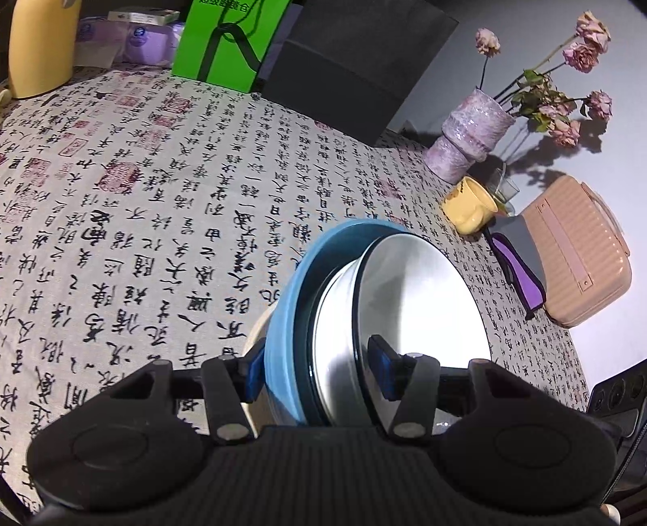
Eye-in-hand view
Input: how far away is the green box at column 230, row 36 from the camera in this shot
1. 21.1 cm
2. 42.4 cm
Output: 2
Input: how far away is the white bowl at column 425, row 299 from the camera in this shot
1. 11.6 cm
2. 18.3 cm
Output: 2
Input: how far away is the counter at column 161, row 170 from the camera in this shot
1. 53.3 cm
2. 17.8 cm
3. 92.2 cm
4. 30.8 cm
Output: 4
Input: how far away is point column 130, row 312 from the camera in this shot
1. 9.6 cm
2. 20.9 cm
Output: 2
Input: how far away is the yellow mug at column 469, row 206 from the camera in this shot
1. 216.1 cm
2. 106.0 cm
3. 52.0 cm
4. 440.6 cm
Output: 3
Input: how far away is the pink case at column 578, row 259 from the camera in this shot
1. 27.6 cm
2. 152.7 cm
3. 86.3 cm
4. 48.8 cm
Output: 4
